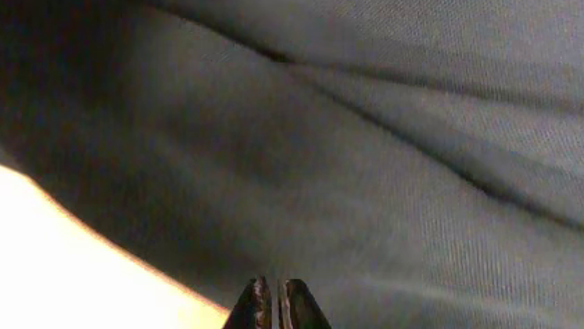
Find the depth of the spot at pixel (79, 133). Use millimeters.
About 187 mm
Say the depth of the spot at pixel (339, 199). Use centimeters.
About 15.2 cm
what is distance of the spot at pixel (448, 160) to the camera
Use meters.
About 0.139 m
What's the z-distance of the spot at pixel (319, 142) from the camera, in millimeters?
About 151 mm
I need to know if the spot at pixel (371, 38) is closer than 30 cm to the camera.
Yes
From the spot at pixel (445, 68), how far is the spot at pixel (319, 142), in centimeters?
About 4.6 cm
